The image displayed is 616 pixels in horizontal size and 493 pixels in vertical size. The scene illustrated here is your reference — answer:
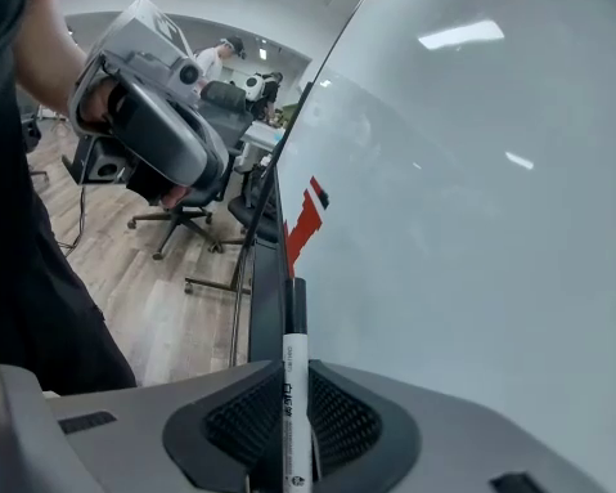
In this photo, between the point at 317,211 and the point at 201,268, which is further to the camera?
the point at 201,268

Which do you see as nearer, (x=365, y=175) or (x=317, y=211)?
(x=365, y=175)

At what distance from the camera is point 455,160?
91 millimetres

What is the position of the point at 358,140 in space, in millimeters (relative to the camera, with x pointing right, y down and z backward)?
(54, -114, -198)

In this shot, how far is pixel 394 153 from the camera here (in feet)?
0.46

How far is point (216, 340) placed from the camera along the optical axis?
2.769ft

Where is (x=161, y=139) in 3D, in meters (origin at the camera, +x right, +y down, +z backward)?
(-0.076, -0.059, -0.083)

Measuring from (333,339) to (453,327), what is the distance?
0.09 m

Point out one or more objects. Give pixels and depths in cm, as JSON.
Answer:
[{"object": "whiteboard marker", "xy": [295, 425], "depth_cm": 9.0}]

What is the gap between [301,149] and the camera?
422 mm

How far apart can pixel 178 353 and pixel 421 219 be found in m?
1.02

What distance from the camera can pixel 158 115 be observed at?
0.253 ft

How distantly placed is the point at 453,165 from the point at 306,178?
253 mm

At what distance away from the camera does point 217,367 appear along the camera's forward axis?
2.436 ft

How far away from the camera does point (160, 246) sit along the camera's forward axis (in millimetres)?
1052

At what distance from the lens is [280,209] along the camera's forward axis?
41.6cm

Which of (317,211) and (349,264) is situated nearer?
(349,264)

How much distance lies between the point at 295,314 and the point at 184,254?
1.34 m
